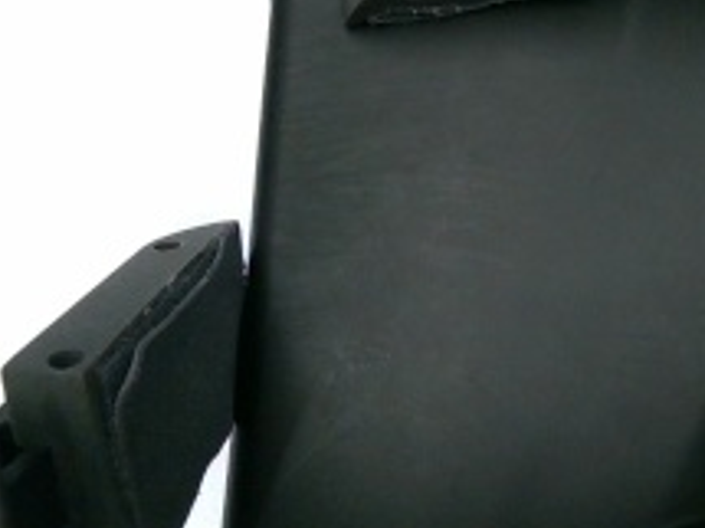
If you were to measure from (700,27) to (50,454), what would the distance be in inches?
3.54

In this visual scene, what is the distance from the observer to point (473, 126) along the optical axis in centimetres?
8.9

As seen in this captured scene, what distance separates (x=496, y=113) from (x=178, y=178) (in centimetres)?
14.1

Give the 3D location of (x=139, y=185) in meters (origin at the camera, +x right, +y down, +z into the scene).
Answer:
(-0.058, -0.022, 0.213)

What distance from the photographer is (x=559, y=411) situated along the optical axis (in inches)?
3.21

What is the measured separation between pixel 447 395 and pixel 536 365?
11 millimetres

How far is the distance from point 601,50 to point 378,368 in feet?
0.163

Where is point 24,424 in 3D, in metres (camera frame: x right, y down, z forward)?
(-0.029, 0.015, 0.071)

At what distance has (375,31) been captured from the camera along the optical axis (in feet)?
0.311

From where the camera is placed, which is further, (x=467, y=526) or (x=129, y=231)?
(x=129, y=231)

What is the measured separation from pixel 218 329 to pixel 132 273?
1.1 centimetres

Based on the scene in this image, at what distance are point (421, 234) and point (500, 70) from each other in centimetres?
2.4

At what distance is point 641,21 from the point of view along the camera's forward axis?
3.50 inches

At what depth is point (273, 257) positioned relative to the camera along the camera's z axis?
9.1 centimetres

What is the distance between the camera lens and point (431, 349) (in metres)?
0.084

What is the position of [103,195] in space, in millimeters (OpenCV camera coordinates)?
(-67, -19, 212)

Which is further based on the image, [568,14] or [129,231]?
[129,231]

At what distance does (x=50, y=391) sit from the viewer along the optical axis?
69 millimetres

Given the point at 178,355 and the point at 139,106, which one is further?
the point at 139,106

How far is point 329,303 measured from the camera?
8.8 cm

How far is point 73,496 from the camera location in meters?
0.073
